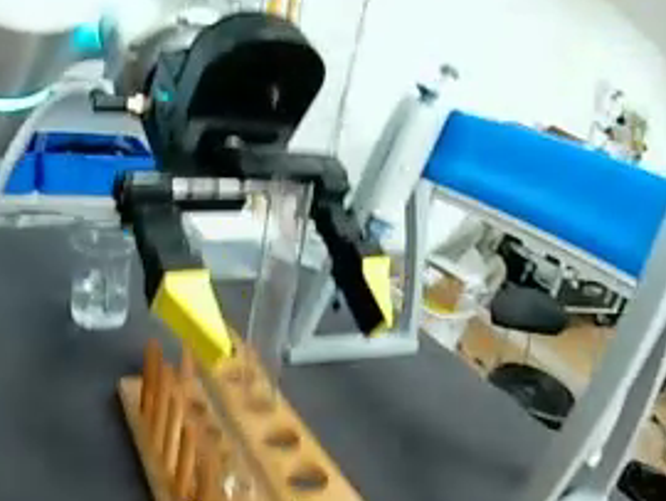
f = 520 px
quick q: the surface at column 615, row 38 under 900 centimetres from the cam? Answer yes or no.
Yes

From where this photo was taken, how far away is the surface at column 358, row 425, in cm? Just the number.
42.8

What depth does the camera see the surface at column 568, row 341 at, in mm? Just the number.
3109

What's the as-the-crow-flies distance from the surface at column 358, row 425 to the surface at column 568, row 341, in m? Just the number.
3.108

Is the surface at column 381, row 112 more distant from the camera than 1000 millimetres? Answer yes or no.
Yes

